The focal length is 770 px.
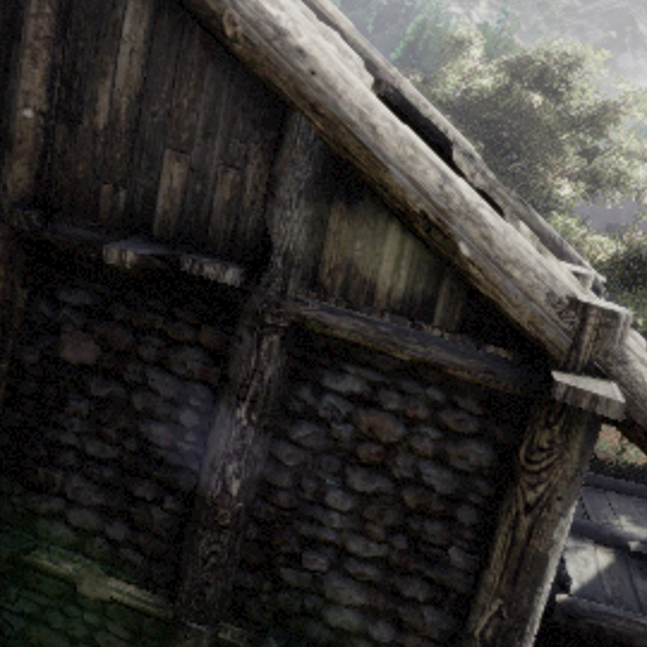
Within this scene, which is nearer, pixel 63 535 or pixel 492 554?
pixel 492 554

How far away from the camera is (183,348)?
20.8 ft

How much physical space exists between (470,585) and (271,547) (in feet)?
5.38

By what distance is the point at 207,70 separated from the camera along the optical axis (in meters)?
5.97

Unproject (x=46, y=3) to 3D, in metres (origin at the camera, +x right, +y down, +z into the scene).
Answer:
(-2.18, -2.51, 6.02)

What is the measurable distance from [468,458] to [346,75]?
10.0ft

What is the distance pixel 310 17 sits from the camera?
812 centimetres

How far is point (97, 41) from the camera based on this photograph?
6108 millimetres

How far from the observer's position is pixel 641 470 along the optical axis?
19.0m

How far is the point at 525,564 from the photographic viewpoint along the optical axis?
5.79 metres

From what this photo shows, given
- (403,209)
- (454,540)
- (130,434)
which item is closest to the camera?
(403,209)

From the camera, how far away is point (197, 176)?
6.12 meters

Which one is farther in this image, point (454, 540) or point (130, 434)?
point (130, 434)

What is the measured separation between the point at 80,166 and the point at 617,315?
4.35 meters

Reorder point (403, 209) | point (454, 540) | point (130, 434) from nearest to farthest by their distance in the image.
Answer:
point (403, 209) → point (454, 540) → point (130, 434)

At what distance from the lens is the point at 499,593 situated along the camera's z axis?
5.85m

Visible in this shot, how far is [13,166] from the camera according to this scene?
628 cm

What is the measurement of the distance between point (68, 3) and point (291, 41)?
74.8 inches

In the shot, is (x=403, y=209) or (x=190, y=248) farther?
(x=190, y=248)

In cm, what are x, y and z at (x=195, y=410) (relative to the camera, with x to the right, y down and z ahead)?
(-108, 73, 640)

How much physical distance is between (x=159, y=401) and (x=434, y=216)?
276 centimetres

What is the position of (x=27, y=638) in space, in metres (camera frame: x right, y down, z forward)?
(-2.76, 2.94, 7.05)

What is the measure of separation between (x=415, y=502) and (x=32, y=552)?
3.48 m
